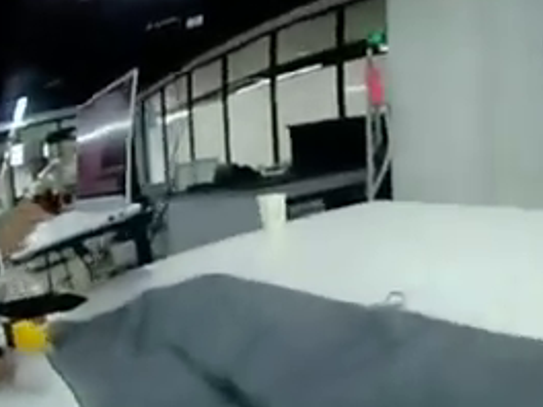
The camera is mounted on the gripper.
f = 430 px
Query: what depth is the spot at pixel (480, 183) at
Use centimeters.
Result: 264.6 centimeters.
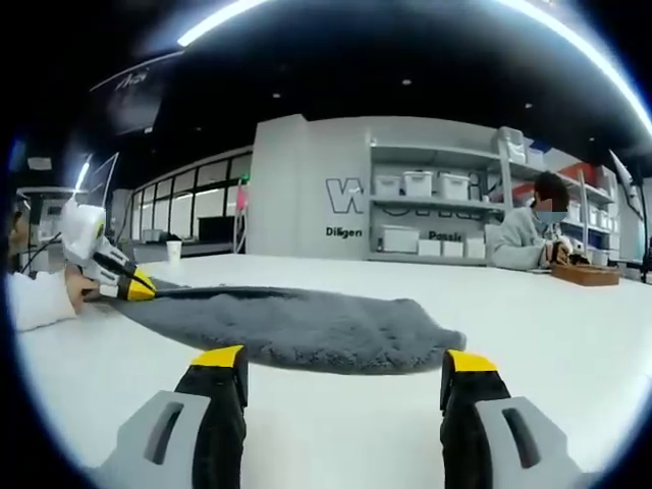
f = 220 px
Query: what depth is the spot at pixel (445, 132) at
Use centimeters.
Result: 231.5 centimeters.
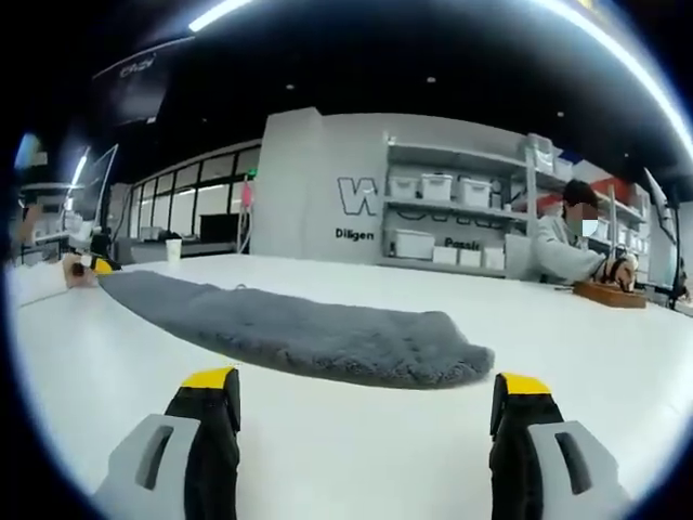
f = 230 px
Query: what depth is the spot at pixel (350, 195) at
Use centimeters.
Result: 264.6 centimeters.
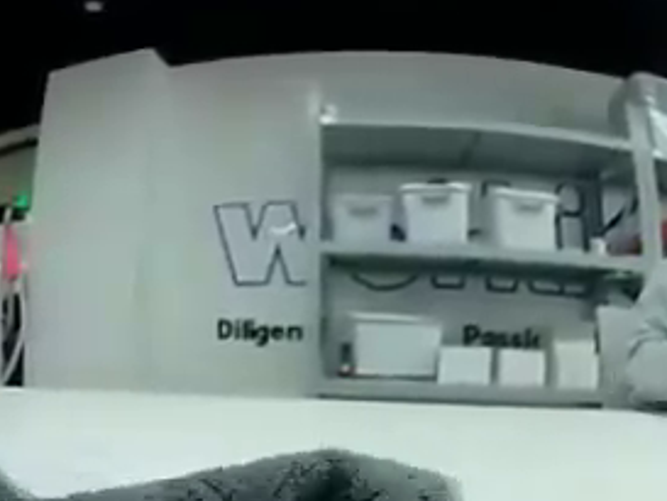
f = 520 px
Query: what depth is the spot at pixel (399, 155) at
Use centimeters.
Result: 259.7 centimeters.
